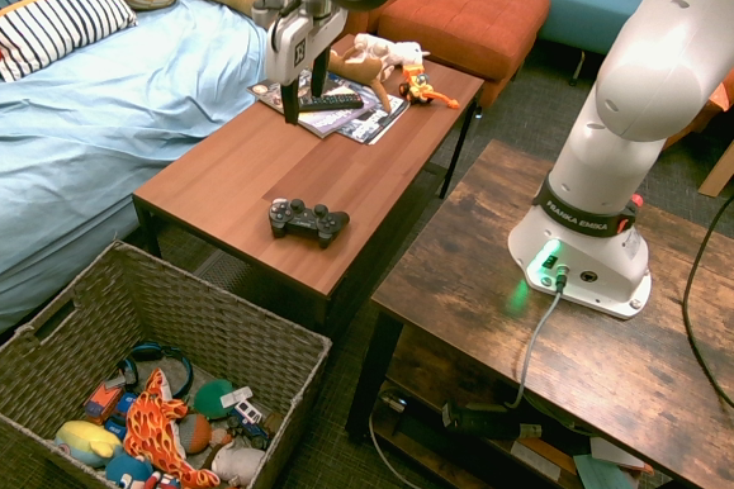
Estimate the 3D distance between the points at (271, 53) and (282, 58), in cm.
1.5
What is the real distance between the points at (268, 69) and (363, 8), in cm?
16.9
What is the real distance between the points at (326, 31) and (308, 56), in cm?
5.8
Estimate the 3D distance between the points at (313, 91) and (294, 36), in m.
0.197
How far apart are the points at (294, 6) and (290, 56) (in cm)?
6.0
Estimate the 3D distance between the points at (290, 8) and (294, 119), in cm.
18.0
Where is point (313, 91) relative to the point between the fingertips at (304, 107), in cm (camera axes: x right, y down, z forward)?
1.4, -3.1, 2.3
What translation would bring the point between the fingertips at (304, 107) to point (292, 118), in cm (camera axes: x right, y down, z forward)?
-1.8, 2.7, -3.7
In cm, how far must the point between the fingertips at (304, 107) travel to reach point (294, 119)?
4.9
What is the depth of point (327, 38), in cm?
74.3
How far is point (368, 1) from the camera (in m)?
0.535
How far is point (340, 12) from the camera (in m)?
0.751
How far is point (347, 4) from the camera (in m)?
0.544
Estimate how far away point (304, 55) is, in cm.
69.0
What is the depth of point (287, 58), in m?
0.646
